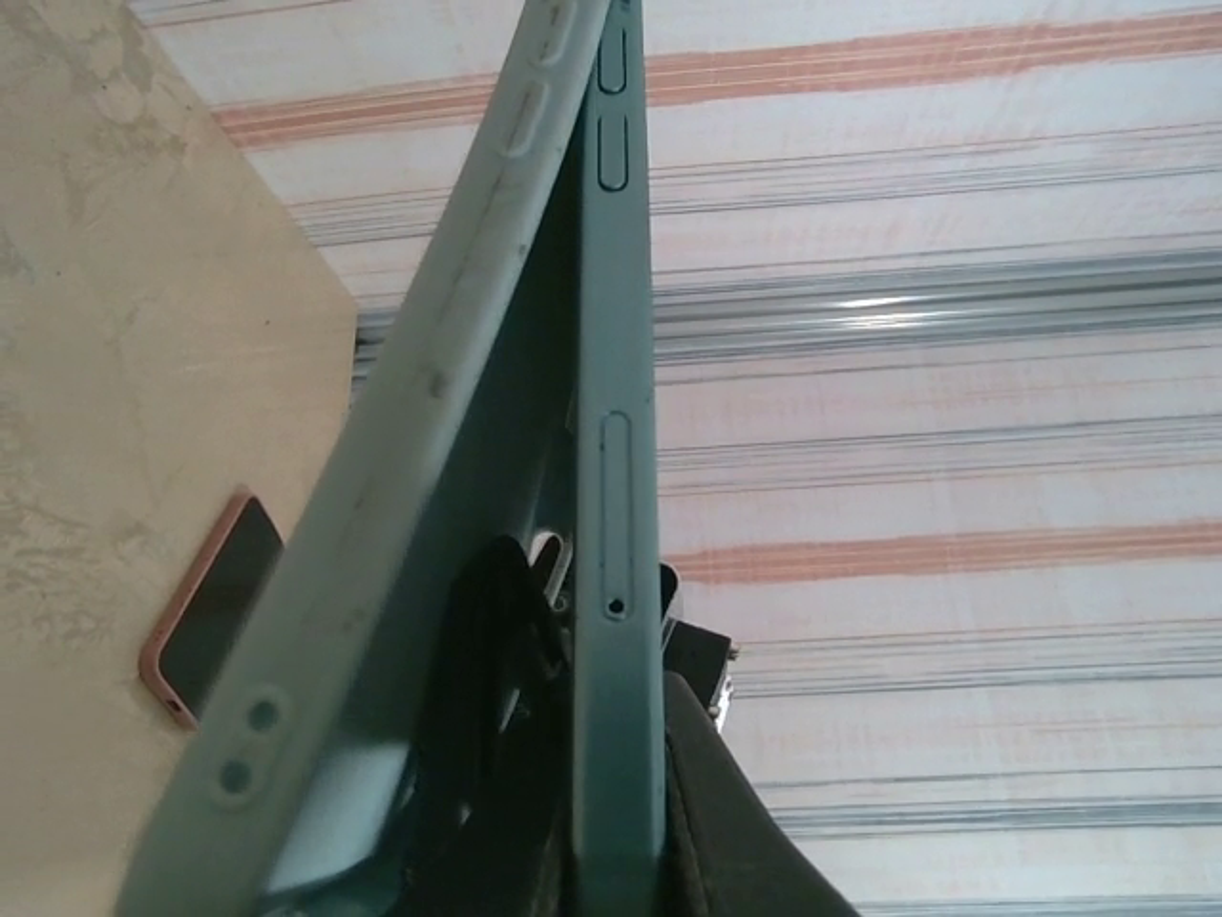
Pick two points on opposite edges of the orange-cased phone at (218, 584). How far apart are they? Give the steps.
Physical size ≈ 14.7 cm
Edge pixels: (160, 702), (259, 503)
Size in pixels = √((259 - 160)² + (702 - 503)²) = 222 px
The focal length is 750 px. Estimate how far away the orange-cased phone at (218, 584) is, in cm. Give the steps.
Depth = focal length × physical size / size in pixels = 750 × 14.7 / 222 = 49.7 cm
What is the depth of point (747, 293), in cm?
75.8
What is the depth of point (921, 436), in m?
0.736
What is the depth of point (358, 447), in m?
0.066
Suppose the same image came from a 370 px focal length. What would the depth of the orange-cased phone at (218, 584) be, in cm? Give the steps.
Depth = focal length × physical size / size in pixels = 370 × 14.7 / 222 = 24.5 cm
